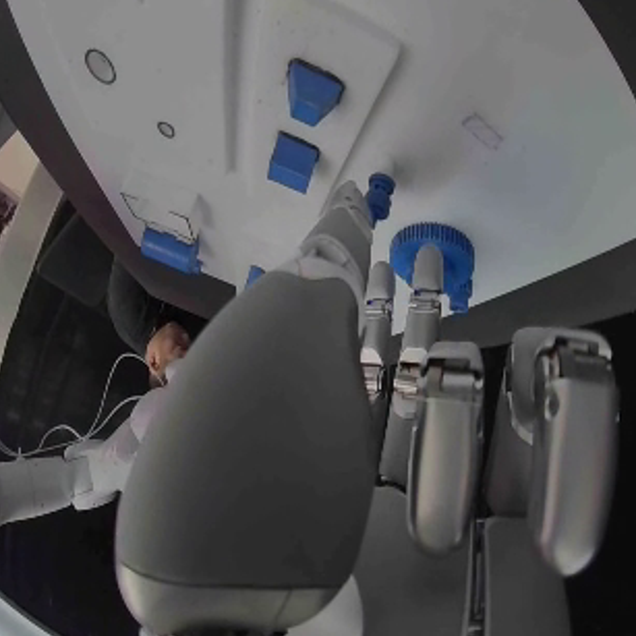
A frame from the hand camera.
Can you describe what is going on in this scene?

A grey robotic hand reaches toward a pale surface that holds several blue parts, including a round one with a ridged edge. Off to the left, a person's hand is visible near some thin white cables and a pale robotic-looking arm.

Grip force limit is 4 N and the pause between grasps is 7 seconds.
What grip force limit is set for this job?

4 N

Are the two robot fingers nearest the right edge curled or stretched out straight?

Curled

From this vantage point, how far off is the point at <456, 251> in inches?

It's about 6.2 inches away.

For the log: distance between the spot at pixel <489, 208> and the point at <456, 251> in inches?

approx 1.2 inches

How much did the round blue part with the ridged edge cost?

The photo can't tell us that.

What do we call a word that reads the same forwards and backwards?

It is called a palindrome.

